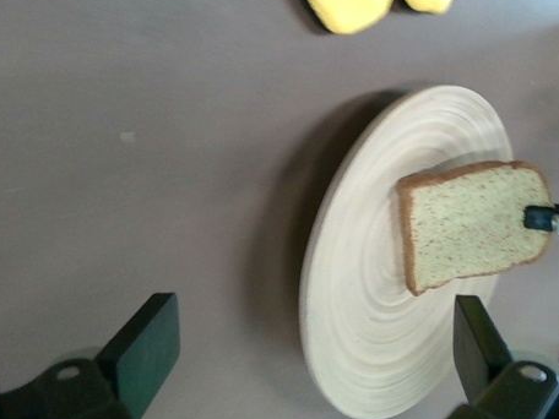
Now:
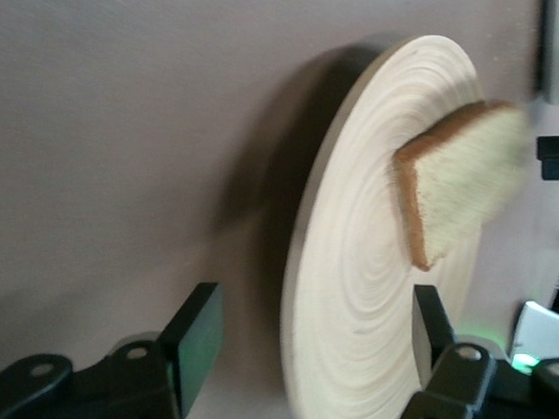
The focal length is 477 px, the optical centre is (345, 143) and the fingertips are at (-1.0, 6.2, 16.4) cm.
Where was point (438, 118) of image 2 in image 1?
[462, 153]
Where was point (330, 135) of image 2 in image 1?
[348, 157]
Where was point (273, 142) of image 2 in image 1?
[314, 158]
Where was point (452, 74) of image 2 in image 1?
[476, 118]
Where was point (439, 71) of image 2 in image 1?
[462, 115]
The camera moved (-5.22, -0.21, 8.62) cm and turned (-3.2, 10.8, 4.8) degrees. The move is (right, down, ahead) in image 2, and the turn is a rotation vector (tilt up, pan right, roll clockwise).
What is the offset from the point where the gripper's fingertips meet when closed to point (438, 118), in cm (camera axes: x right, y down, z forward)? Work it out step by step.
In image 1: (462, 153)
Lens distortion: small
Without the rotation = (462, 153) rotated by (3.2, -10.8, -4.8) degrees = (369, 121)
Disparity in x = 369 - 438 = -69 px
Pixels from centre = 369 - 345 = 24 px
Depth = (focal length × move right - pixels from centre × move ahead) / disparity = (477 × (-5.22) - 24 × 8.62) / (-69) = (-2489.94 - 206.88) / (-69) = -2696.82 / (-69) = 39.1 cm
Right of the camera = (x - centre x) × depth / focal length = (438 - 345) × 39.1 / 477 = 7.6 cm
Down from the camera = (y - centre y) × depth / focal length = (118 - 143) × 39.1 / 477 = -2.0 cm
From the fingertips = (right, down, depth) - fingertips = (7.6, -2.0, 39.1) - (-1.0, 6.2, 16.4) = (8.6, -8.2, 22.7) cm
If I closed now, would that point be between the fingertips? no
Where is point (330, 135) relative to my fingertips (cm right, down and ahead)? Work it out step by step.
In image 1: (348, 157)
Lens distortion: small
Without the rotation = (348, 157) rotated by (3.2, -10.8, -4.8) degrees = (257, 134)
Disparity in x = 257 - 330 = -73 px
Pixels from centre = 257 - 345 = -88 px
Depth = (focal length × move right - pixels from centre × move ahead) / disparity = (477 × (-5.22) - (-88) × 8.62) / (-73) = (-2489.94 - (-758.56)) / (-73) = -1731.38 / (-73) = 23.7 cm
Right of the camera = (x - centre x) × depth / focal length = (330 - 345) × 23.7 / 477 = -0.7 cm
Down from the camera = (y - centre y) × depth / focal length = (135 - 143) × 23.7 / 477 = -0.4 cm
From the fingertips = (right, down, depth) - fingertips = (-0.7, -0.4, 23.7) - (-1.0, 6.2, 16.4) = (0.3, -6.6, 7.3) cm
If I closed now, would that point be between the fingertips? no
